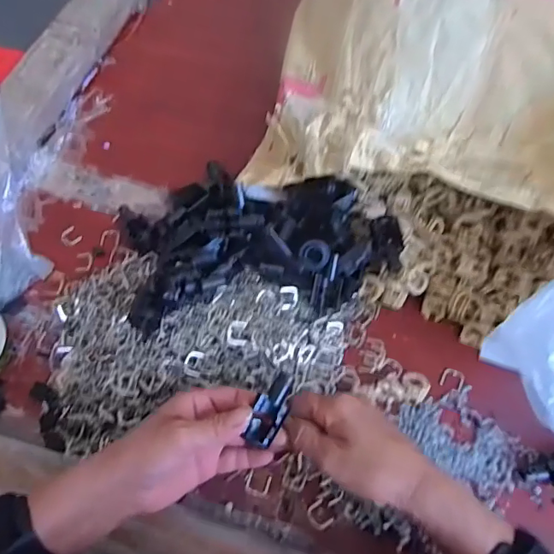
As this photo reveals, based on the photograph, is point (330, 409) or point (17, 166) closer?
point (330, 409)

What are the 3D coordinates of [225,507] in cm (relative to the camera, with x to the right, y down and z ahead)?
(-4.2, 18.6, 40.0)

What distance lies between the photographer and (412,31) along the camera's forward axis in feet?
1.419

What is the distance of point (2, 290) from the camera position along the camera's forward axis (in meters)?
0.482

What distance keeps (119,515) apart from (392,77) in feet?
1.338

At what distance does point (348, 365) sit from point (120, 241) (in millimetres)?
265

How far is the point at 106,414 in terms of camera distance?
410 mm

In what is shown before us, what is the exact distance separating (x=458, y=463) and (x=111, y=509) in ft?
0.898

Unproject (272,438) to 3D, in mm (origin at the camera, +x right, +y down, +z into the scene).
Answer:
(-3, 112, 344)

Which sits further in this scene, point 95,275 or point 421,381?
point 95,275

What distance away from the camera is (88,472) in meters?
0.319

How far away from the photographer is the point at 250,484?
16.13 inches

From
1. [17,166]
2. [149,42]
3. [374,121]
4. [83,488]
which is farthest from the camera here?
[149,42]

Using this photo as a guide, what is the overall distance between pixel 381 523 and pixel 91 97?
0.571 metres

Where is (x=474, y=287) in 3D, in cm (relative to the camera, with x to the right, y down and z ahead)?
(18.6, 1.0, 46.6)

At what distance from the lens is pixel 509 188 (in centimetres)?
38.9

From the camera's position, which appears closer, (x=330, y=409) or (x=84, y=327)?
(x=330, y=409)

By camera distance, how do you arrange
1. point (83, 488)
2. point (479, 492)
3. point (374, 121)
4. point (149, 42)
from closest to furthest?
point (83, 488)
point (479, 492)
point (374, 121)
point (149, 42)

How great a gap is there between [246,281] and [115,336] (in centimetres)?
12.7

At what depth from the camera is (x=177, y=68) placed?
25.22 inches

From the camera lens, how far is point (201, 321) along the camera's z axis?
429 mm

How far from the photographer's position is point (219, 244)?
462 millimetres

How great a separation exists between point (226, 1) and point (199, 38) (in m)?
0.078
